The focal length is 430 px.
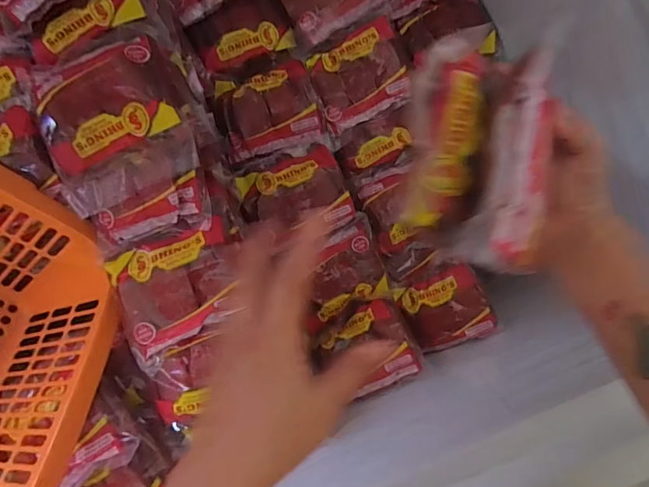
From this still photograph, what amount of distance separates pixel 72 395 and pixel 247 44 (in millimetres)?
428

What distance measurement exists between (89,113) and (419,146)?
31.7cm

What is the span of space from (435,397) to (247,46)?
0.465 m

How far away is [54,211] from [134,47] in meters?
0.178

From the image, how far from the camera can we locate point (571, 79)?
1.561 feet

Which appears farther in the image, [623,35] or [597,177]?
[623,35]

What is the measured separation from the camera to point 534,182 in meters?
0.244

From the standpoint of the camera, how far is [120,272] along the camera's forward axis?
16.30 inches

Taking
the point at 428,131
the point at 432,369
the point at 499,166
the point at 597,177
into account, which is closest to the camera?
the point at 499,166

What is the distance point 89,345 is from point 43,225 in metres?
0.131

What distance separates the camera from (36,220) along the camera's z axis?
0.432m

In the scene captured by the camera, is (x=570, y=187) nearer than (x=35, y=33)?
Yes

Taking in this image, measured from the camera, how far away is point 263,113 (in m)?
0.526

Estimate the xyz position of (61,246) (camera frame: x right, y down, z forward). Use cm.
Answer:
(-27.6, 0.3, 45.4)

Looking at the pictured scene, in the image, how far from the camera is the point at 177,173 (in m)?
0.409

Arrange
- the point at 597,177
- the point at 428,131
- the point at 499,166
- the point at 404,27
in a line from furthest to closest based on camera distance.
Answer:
the point at 404,27 → the point at 597,177 → the point at 428,131 → the point at 499,166

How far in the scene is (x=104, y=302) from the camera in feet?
1.443

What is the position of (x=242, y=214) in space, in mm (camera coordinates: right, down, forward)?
(-96, -34, 507)

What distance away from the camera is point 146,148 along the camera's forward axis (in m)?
0.413

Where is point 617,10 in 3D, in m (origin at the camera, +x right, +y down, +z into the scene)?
(0.259, -0.206, 0.383)

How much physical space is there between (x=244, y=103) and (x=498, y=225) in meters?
0.377

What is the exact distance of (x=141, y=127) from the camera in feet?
1.325

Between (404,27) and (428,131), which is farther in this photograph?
(404,27)
